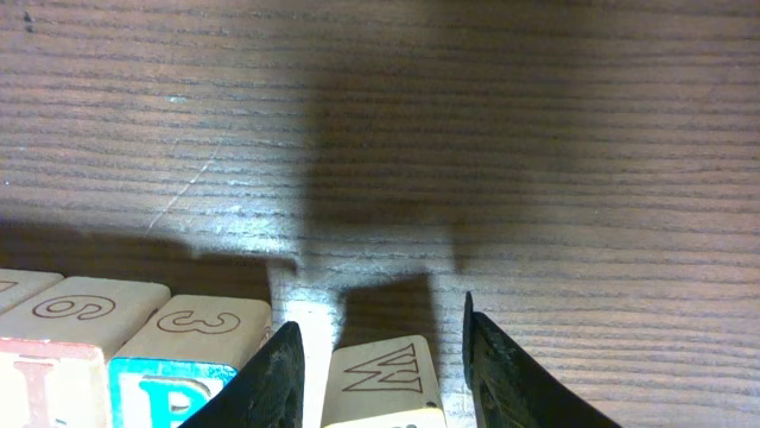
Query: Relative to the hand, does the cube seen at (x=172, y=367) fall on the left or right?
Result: left
